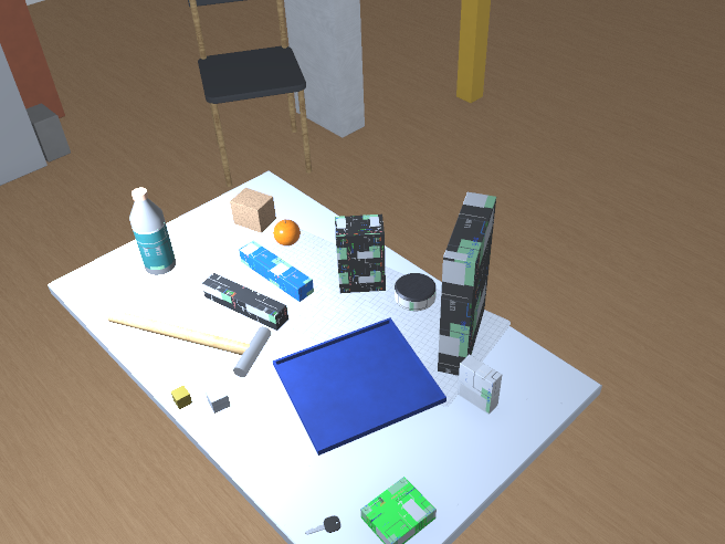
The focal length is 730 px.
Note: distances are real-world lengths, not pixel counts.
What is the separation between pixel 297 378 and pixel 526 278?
174.8 cm

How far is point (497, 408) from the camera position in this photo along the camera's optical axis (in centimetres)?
129.8

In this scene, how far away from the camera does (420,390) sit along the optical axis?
1330 millimetres

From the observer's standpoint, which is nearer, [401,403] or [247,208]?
[401,403]

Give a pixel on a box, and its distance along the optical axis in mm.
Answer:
[398, 514], 1123 mm

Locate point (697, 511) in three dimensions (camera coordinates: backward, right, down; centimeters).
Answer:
(-214.0, 99.7, 71.1)

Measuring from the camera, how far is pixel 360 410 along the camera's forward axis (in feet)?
4.272

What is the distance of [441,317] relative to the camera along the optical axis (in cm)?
126.9

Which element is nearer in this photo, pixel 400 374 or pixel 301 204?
pixel 400 374

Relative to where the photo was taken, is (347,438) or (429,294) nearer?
(347,438)

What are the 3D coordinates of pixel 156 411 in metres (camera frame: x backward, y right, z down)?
(-2.497, -0.694, 0.471)

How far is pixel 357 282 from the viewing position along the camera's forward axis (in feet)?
4.963

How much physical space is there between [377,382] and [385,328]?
0.135 metres

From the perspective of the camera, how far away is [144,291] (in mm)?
1559

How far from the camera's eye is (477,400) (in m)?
1.288

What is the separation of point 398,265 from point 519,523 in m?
1.008

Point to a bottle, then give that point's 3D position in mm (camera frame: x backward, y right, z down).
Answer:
[151,234], at (-1524, -432, -76)

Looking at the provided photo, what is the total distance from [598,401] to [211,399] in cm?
158.3

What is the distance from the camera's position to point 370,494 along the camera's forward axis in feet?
3.877

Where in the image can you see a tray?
(357,385)
